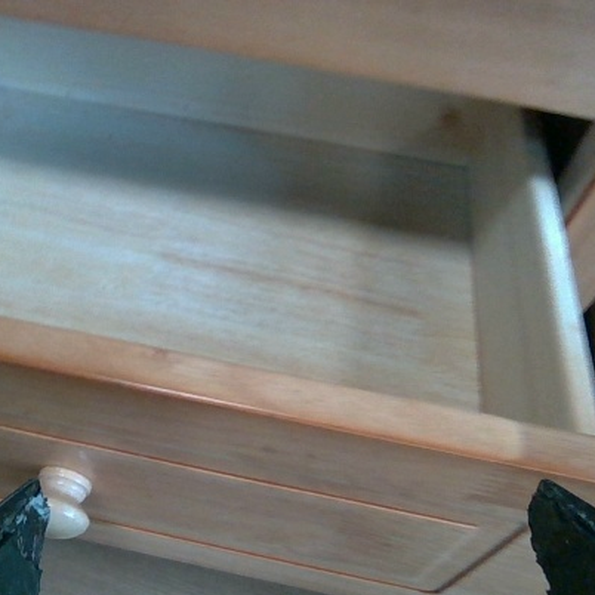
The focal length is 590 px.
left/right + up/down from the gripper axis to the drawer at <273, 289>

right 0.6 inches, down 2.1 inches

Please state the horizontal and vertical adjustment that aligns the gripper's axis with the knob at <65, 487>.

left 2.5 inches, down 2.6 inches

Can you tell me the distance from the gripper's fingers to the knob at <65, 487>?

4.6 inches

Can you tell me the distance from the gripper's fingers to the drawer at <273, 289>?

8.8 inches

